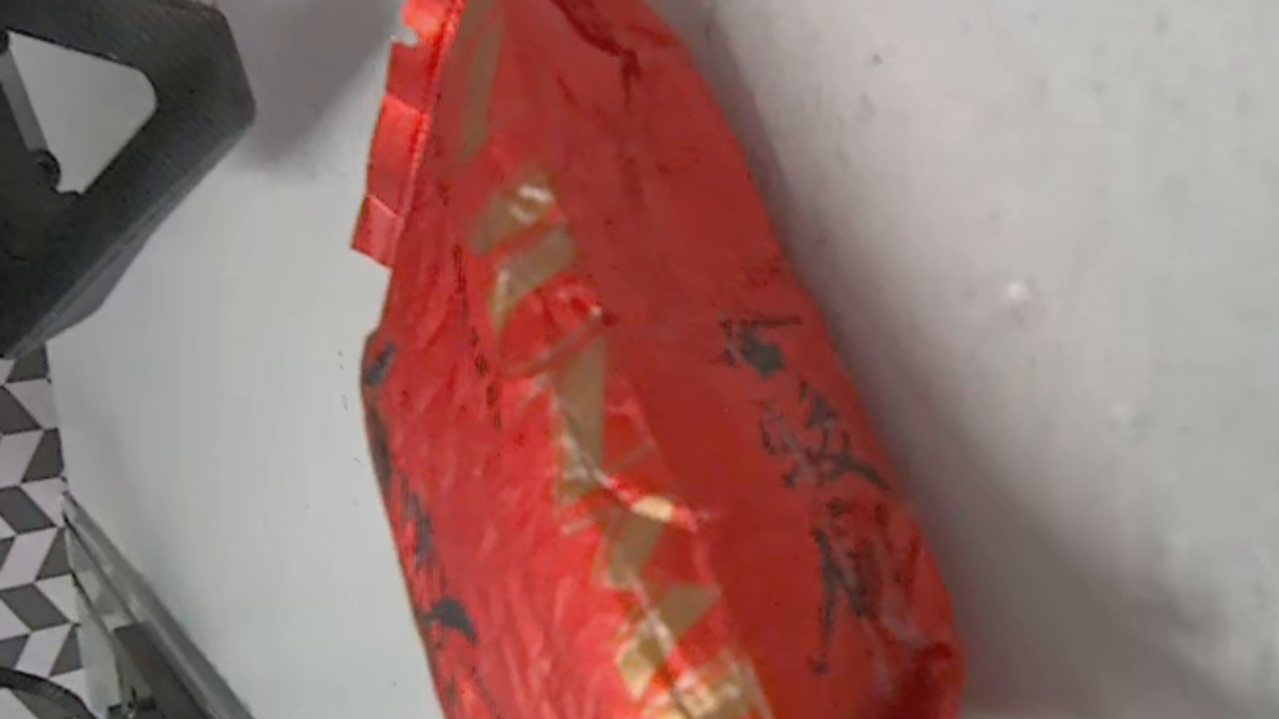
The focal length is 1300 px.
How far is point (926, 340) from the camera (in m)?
0.10
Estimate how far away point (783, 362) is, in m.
0.10
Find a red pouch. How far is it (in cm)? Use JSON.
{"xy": [676, 591], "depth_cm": 8.7}
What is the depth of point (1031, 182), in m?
0.09
